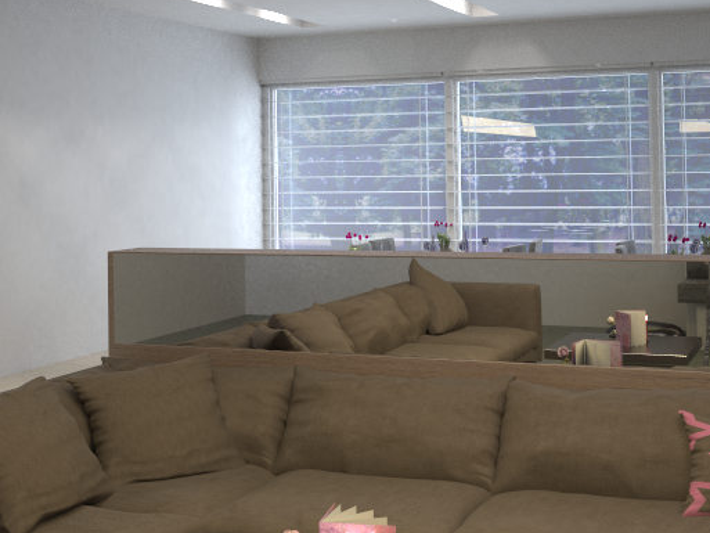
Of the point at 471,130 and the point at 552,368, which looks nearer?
the point at 552,368

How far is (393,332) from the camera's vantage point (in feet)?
13.0

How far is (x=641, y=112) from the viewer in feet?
33.1

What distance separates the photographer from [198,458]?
3654mm

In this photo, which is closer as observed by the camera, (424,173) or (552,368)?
(552,368)

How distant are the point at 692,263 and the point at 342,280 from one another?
3.61ft

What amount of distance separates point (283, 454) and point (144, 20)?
6.24 metres

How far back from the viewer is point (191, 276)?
13.8 ft

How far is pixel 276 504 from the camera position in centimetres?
334

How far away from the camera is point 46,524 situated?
3188 millimetres

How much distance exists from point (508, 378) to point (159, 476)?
1.05 metres

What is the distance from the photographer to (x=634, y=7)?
9368mm

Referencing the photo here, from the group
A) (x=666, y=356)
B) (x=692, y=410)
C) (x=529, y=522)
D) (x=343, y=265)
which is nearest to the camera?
(x=529, y=522)

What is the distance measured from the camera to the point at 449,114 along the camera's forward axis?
10.6 meters

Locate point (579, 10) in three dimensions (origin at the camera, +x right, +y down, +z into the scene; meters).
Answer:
(1.76, -2.00, 9.48)

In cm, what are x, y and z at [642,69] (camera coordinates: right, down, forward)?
(236, -161, 998)

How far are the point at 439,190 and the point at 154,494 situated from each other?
7.56 metres

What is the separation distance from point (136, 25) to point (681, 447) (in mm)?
6796

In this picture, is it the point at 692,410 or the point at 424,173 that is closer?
the point at 692,410

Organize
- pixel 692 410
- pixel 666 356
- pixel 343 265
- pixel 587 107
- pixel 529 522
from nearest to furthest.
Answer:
pixel 529 522 → pixel 692 410 → pixel 666 356 → pixel 343 265 → pixel 587 107

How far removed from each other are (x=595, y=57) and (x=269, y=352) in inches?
261

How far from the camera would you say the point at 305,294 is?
13.3 feet

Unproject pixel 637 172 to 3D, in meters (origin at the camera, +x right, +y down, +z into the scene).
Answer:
(2.33, -0.78, 10.15)
